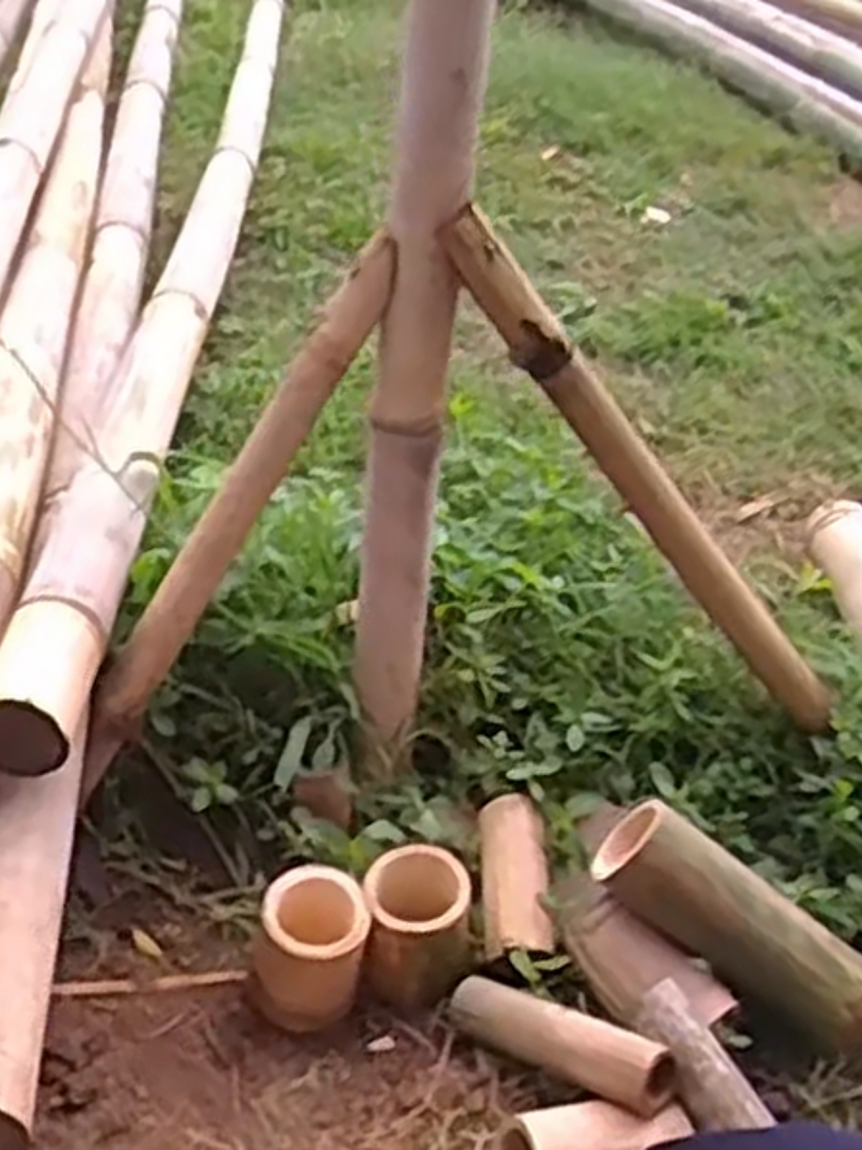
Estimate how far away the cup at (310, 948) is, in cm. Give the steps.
Opposite edges: (326, 865), (291, 1032)
True size ≈ 13.0 cm
Apparent size = √((326 − 291)² + (1032 − 865)²) = 171 px
Focal length ≈ 1310 px
Distance from the camera = focal length × true size ÷ apparent size = 1310 × 13.0 ÷ 171 = 99.6 cm
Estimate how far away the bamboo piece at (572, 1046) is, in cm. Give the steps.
Opposite edges: (449, 998), (673, 1094)
True size ≈ 17.6 cm
Apparent size = √((673 − 449)² + (1094 − 998)²) = 244 px
Distance from the camera = focal length × true size ÷ apparent size = 1310 × 17.6 ÷ 244 = 94.5 cm
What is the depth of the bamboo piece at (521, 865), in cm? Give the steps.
Opposite edges: (506, 793), (521, 950)
True size ≈ 13.0 cm
Apparent size = √((521 − 506)² + (950 − 793)²) = 158 px
Distance from the camera = focal length × true size ÷ apparent size = 1310 × 13.0 ÷ 158 = 107.8 cm
